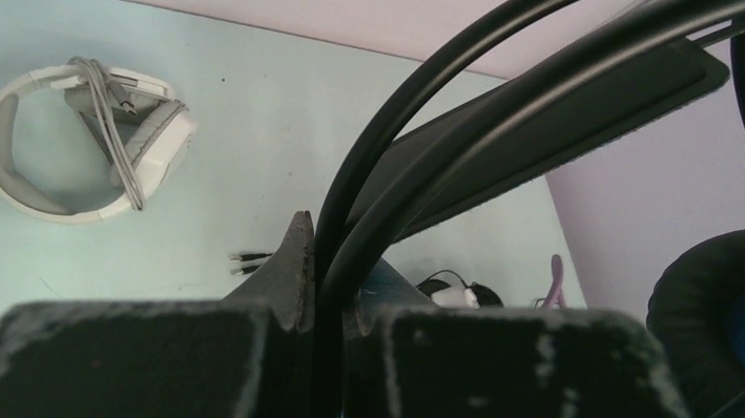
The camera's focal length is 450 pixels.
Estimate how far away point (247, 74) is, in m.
0.678
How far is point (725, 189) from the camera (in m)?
0.713
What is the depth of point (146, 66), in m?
0.604
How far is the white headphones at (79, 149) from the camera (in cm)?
46.1
